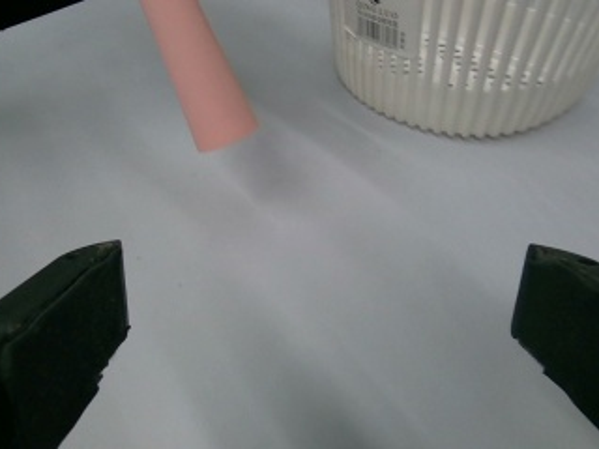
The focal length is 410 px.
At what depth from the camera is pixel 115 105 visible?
288 mm

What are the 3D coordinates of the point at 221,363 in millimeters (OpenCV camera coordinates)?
(-30, 54, 157)

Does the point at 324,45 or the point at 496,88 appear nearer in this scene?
the point at 496,88

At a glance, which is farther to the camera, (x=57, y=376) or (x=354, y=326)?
(x=354, y=326)

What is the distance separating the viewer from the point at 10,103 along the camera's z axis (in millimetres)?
308

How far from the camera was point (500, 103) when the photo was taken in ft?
0.66

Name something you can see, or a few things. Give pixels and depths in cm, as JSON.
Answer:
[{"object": "basket", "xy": [482, 57], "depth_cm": 18.4}]

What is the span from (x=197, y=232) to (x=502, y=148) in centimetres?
16.3

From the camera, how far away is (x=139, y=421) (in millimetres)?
146

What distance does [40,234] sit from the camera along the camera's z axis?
0.698ft

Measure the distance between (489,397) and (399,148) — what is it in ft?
0.43

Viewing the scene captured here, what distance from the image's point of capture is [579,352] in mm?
76

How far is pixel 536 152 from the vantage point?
21.2 cm

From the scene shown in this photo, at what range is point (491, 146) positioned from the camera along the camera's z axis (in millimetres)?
218

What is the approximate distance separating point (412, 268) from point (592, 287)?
103 millimetres

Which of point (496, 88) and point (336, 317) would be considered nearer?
point (336, 317)

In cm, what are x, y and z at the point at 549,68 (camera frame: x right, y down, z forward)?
(11.3, -7.1, 18.9)

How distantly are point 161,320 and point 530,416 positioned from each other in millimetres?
140
